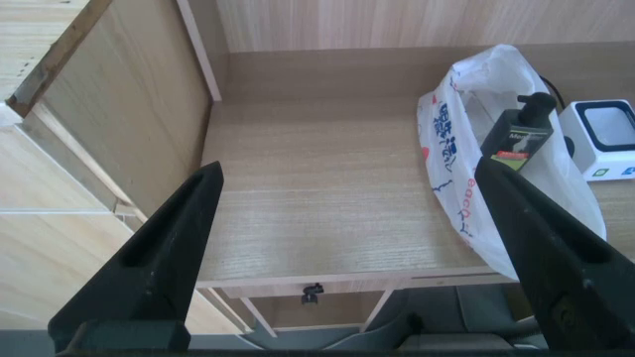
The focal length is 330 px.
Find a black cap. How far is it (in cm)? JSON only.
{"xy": [539, 102], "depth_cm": 40.9}
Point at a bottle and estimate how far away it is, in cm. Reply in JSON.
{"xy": [521, 132], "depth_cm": 43.8}
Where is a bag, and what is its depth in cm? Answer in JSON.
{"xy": [459, 110], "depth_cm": 45.1}
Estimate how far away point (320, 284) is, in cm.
47.6
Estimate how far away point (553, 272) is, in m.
0.088
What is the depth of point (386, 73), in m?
0.641
